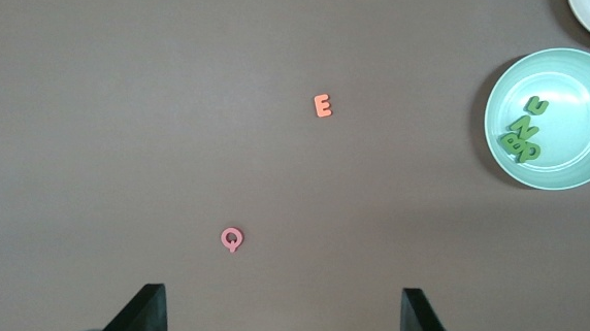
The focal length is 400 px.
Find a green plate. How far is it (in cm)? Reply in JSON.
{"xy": [566, 140], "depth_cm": 57.6}
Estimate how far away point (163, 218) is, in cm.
63.1
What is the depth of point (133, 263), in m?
0.641
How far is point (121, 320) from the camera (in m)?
0.121
